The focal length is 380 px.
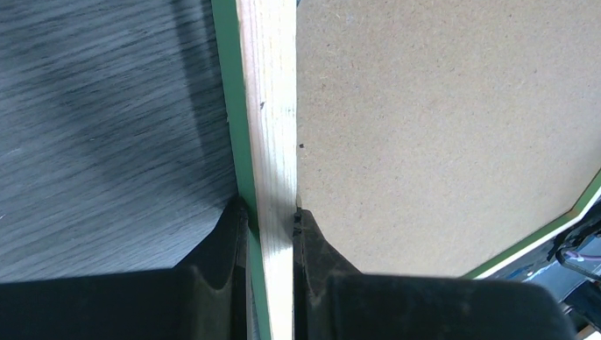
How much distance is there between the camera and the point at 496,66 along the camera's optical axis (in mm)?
181

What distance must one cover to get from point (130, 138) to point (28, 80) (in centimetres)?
3.0

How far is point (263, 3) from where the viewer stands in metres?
0.099

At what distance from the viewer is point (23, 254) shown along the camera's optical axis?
0.114 m

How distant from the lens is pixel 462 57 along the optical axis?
164 mm

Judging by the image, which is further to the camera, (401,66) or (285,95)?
(401,66)

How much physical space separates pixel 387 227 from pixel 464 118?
0.073 metres

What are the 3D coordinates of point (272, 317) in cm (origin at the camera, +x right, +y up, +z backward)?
(-1.5, -7.7, -19.7)

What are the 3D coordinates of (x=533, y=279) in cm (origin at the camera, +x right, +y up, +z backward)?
(31.4, -14.8, -51.9)

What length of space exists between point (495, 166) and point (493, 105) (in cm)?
6.1

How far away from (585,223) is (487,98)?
1.200ft

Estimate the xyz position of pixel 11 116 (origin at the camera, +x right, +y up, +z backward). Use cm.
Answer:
(-7.1, 1.3, -9.0)

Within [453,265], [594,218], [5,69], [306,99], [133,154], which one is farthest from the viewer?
[594,218]

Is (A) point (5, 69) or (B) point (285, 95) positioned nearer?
(A) point (5, 69)

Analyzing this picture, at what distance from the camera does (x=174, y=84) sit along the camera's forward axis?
4.19 inches

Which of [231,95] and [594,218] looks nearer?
[231,95]

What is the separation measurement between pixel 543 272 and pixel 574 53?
411mm

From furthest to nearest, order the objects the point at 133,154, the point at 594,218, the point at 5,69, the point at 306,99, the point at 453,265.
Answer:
the point at 594,218 > the point at 453,265 > the point at 306,99 > the point at 133,154 > the point at 5,69

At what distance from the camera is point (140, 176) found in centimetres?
11.9

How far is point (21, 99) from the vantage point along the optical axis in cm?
8.9

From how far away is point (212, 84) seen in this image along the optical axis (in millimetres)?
113

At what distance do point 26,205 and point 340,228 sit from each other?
13.6 centimetres

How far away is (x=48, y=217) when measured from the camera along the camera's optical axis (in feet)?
0.364
